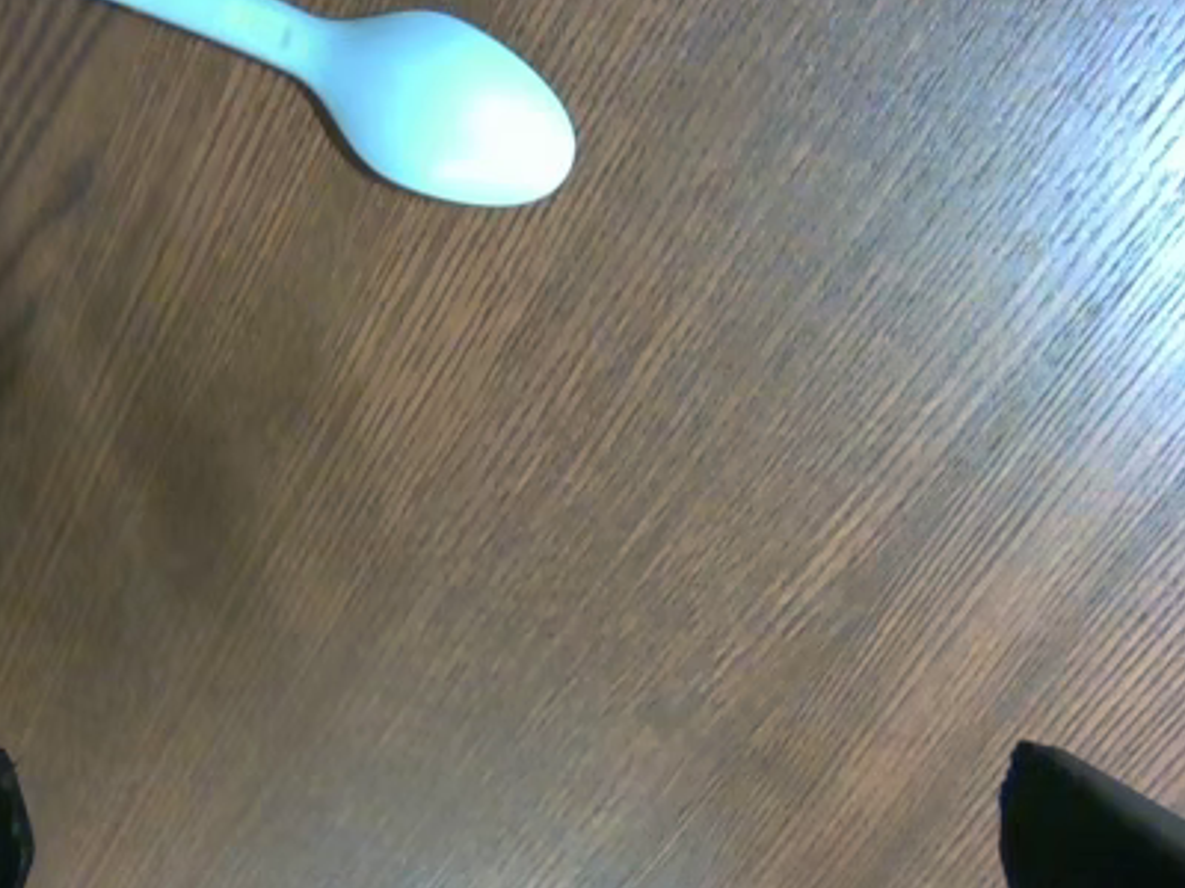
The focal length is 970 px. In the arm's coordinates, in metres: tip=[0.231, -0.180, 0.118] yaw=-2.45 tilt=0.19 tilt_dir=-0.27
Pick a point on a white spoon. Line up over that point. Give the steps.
White spoon: pixel (448, 113)
Spot straight below the gripper: (555, 455)
Error right in the image ≈ -0.023 m
Error up in the image ≈ 0.073 m
Image right, in the arm's axes = (cos(yaw), sin(yaw)) = (cos(-2.45), sin(-2.45)) = (-0.770, -0.638)
Image up, in the arm's axes = (-sin(yaw), cos(yaw)) = (0.638, -0.770)
Move = error right · image right + error up · image up = -0.023 · (-0.770, -0.638) + 0.073 · (0.638, -0.770) = (0.064, -0.042) m
Target = tip + move = (0.231, -0.180) + (0.064, -0.042) = (0.295, -0.222) m
Distance to move = √(0.064² + (-0.042)²) = 0.077 m
Lined up before moving (within 0.02 m)? 0.077 ≥ 0.02, so no
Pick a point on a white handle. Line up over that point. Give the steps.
White handle: pixel (265, 37)
Spot straight below the gripper: (555, 455)
Error right in the image ≈ -0.060 m
Error up in the image ≈ 0.089 m
Image right, in the arm's axes = (cos(yaw), sin(yaw)) = (cos(-2.45), sin(-2.45)) = (-0.770, -0.638)
Image up, in the arm's axes = (-sin(yaw), cos(yaw)) = (0.638, -0.770)
Move = error right · image right + error up · image up = -0.060 · (-0.770, -0.638) + 0.089 · (0.638, -0.770) = (0.103, -0.030) m
Target = tip + move = (0.231, -0.180) + (0.103, -0.030) = (0.334, -0.210) m
Distance to move = √(0.103² + (-0.030)²) = 0.107 m
Lined up before moving (within 0.02 m)? 0.107 ≥ 0.02, so no
